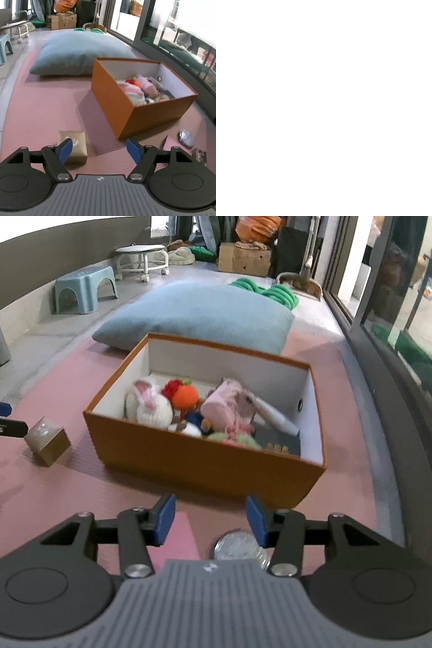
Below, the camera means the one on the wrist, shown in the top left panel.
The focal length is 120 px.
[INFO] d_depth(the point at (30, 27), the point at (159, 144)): 715 millimetres
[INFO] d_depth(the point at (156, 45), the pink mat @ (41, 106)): 460 millimetres
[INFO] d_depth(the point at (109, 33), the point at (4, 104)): 894 millimetres
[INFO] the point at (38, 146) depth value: 237 millimetres
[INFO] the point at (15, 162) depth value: 64 millimetres
